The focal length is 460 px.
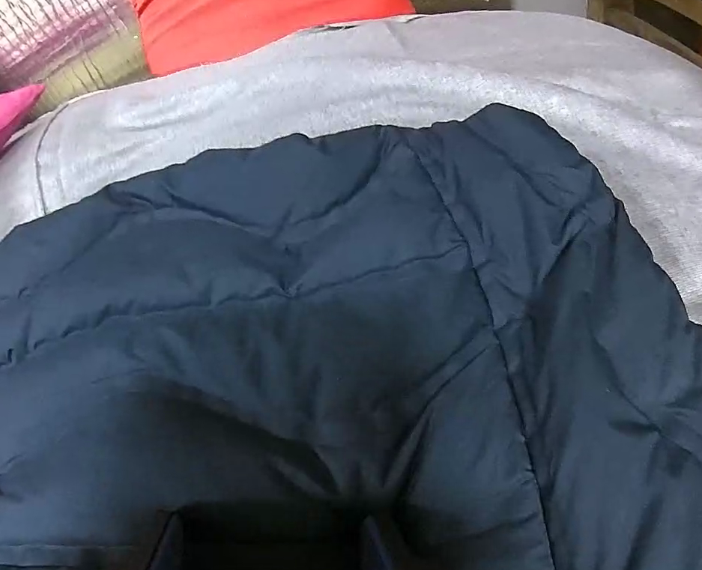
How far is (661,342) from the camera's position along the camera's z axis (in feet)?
0.375

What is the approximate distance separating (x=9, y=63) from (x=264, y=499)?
1.020m

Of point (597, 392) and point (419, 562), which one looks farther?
point (597, 392)

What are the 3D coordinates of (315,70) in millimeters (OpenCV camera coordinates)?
(-24, -205, 403)

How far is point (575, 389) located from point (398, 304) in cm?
5.9

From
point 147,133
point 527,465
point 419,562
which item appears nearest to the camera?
point 419,562

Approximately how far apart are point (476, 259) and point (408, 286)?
0.027 metres

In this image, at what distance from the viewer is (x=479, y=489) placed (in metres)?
0.103

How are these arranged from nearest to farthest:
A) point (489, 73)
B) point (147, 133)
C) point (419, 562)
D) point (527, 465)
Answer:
point (419, 562) < point (527, 465) < point (489, 73) < point (147, 133)

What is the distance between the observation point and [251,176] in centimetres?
17.4

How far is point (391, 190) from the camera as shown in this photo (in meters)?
0.174

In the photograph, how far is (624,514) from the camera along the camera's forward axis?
0.083 metres

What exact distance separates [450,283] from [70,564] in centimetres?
14.3

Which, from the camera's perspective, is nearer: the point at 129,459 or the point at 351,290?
the point at 129,459

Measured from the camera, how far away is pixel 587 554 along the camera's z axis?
0.082 m

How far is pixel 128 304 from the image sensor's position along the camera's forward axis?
0.484ft

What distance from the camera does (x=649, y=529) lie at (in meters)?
0.078

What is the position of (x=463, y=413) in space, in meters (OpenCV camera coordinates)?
(0.031, 0.033, 0.119)

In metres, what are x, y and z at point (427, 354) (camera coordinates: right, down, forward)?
(0.022, 0.020, 0.132)

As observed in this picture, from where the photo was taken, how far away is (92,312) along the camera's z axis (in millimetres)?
147

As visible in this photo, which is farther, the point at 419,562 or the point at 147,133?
the point at 147,133

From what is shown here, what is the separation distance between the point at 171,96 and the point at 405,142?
395 millimetres

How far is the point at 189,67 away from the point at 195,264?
55.2cm
